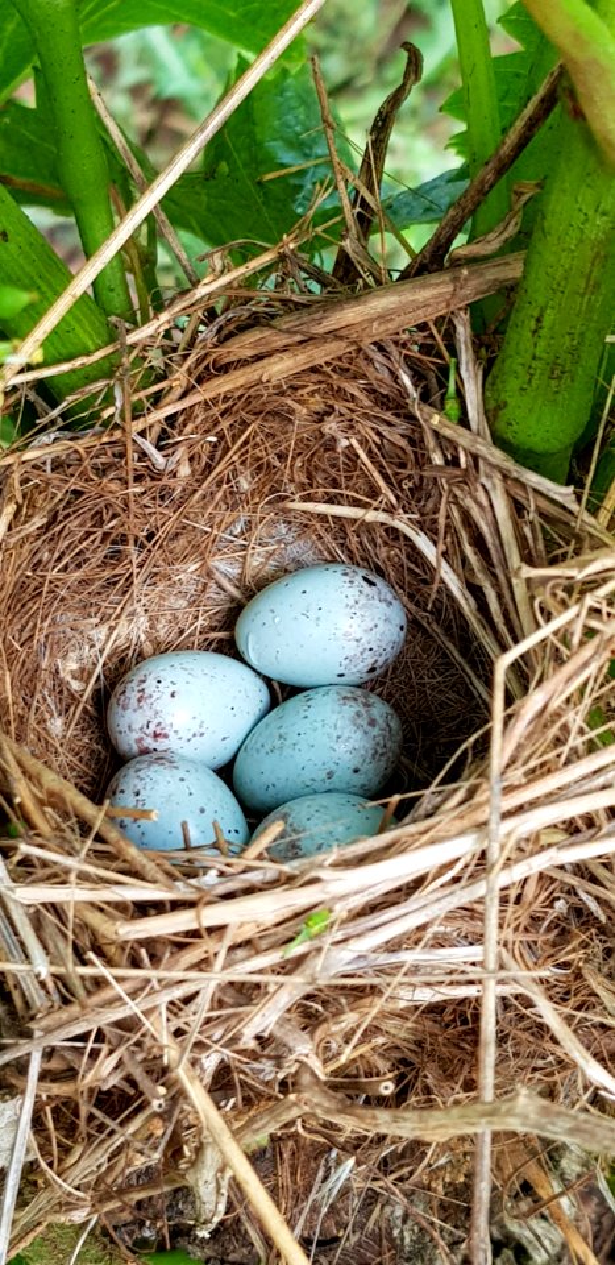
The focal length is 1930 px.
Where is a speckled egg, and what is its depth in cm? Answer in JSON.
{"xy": [323, 626], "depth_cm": 33.6}
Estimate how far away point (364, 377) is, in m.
0.329
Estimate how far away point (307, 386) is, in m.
0.330
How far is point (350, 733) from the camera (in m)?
0.326
